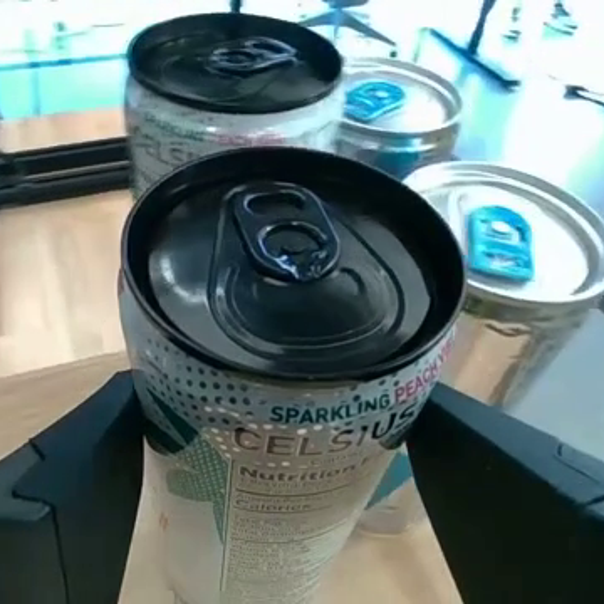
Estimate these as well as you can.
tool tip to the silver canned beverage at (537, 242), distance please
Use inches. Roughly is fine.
roughly 3in
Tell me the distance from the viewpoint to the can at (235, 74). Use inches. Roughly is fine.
roughly 5in
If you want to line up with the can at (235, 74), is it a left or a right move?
left
